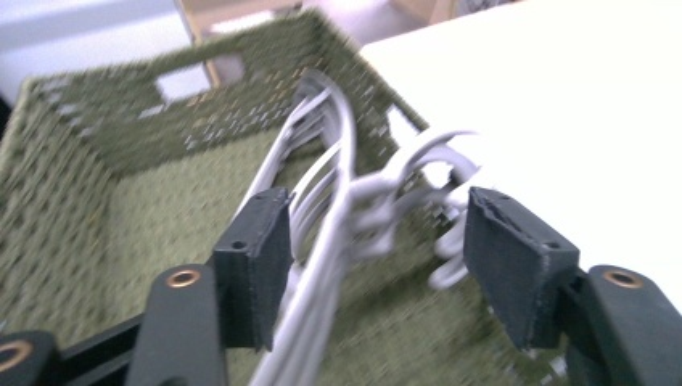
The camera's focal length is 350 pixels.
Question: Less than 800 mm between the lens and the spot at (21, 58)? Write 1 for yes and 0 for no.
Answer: 0

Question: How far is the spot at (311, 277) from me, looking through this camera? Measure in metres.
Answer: Around 0.174 m.

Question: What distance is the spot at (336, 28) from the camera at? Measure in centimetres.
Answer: Around 30.4 cm.

